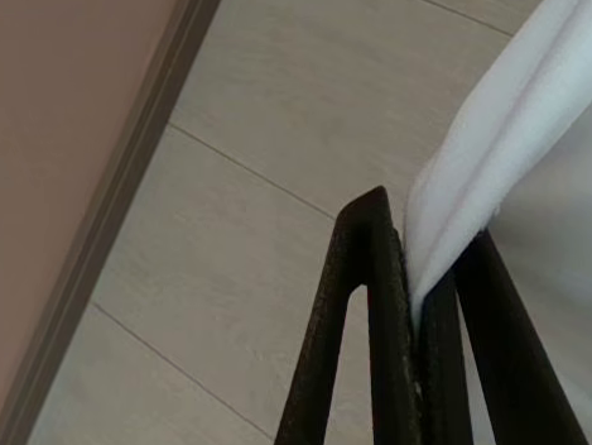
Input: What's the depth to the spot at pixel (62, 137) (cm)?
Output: 70.9 centimetres
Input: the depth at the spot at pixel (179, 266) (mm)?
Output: 770 millimetres
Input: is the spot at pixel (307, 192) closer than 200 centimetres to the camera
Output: yes
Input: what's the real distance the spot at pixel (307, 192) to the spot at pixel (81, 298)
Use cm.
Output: 26.6 centimetres
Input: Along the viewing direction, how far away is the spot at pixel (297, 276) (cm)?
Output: 70.8 centimetres
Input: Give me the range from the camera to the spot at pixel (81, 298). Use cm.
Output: 81.6 centimetres
